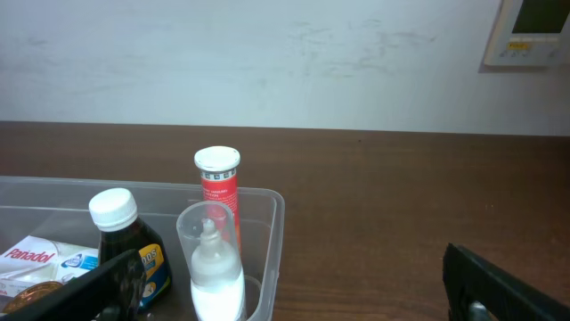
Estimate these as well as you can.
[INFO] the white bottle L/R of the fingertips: left
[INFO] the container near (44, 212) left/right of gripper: left
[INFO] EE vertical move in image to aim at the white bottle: down
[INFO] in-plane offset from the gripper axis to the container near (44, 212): 9.8in left, 4.0in down
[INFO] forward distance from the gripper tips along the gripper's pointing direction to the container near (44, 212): 6.9in
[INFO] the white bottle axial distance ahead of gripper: 1.8in
